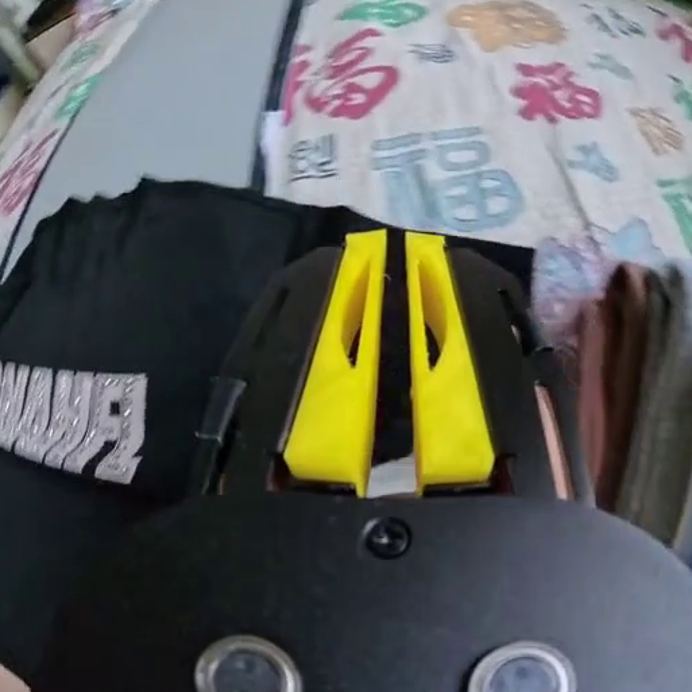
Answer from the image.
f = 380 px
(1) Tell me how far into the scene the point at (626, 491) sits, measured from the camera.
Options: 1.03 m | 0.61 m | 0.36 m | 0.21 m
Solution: 0.21 m
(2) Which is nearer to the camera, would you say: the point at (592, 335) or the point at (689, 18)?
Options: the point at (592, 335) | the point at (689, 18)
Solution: the point at (592, 335)
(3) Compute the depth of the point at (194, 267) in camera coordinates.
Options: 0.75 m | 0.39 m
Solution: 0.39 m
